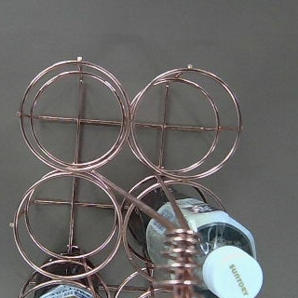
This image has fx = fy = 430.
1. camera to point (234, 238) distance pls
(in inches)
approx. 12 in
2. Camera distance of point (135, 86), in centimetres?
approx. 47 cm
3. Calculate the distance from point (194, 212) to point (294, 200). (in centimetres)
approx. 21 cm
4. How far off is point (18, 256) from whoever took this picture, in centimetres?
approx. 46 cm
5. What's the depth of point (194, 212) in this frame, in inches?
approx. 13 in
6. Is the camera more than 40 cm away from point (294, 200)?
yes
